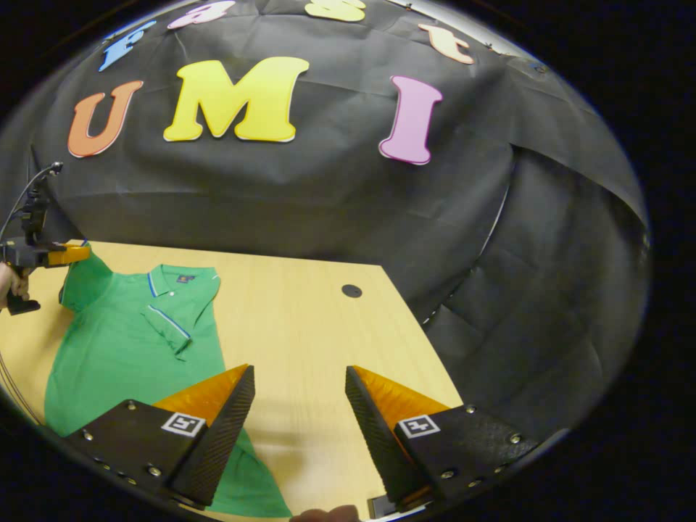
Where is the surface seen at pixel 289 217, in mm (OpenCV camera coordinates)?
(-149, -128, 583)

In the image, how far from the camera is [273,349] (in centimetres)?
34.1

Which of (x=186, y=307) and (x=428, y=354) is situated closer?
(x=186, y=307)

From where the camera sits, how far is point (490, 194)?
654 mm

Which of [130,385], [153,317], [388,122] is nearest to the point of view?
[130,385]

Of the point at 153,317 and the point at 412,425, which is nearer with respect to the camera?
the point at 412,425

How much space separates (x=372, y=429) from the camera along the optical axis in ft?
0.266

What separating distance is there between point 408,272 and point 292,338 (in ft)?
1.637

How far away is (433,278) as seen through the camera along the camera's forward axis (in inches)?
31.23

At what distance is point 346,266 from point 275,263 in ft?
0.655

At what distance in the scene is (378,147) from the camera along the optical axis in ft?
1.706

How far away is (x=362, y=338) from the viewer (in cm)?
41.7

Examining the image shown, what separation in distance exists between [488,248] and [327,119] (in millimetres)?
687

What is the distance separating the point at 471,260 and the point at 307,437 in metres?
0.793

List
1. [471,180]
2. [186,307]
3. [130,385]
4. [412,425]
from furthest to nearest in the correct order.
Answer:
[471,180]
[186,307]
[130,385]
[412,425]

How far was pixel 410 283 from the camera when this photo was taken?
78.8 cm

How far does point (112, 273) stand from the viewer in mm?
340

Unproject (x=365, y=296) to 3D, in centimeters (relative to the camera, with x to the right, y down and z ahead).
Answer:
(4.4, 9.5, 54.6)

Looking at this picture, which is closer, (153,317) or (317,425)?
(317,425)

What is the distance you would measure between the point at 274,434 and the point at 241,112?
70.7 cm

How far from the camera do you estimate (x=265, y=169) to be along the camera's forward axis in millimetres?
498

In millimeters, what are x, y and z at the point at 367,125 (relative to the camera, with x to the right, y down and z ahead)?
(67, -376, 484)

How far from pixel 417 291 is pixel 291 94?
2.607 feet
